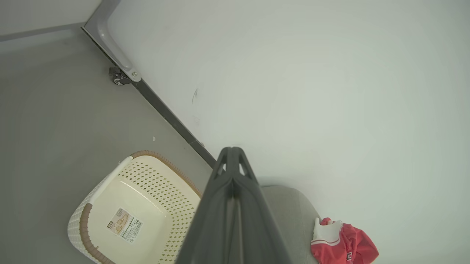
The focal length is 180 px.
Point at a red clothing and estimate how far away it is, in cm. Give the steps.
Location: (343, 246)
Edge pixels: (311, 240), (371, 240)
Size in the image = 371 − 311 = 60 px
True size ≈ 17.4 cm
Depth = focal length × true size / size in the image = 180 × 17.4 / 60 = 52.2 cm
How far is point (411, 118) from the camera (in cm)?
54.6
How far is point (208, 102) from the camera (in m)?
0.631
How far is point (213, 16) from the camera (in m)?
0.473
